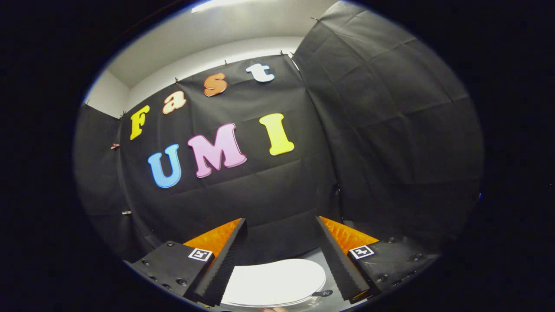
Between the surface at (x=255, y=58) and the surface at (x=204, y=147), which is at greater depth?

the surface at (x=255, y=58)

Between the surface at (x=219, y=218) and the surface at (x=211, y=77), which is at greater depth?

the surface at (x=211, y=77)

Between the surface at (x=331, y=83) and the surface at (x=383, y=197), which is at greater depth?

the surface at (x=331, y=83)

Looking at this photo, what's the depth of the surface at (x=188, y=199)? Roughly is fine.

about 72cm

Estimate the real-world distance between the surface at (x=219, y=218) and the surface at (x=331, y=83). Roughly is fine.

about 114cm

